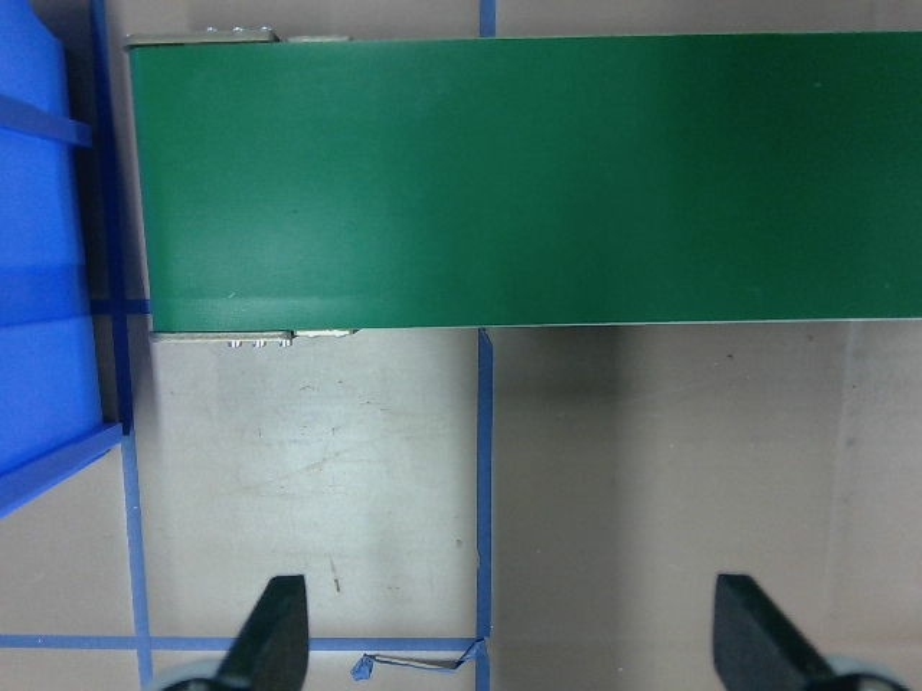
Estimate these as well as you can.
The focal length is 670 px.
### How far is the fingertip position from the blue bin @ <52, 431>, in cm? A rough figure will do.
34 cm

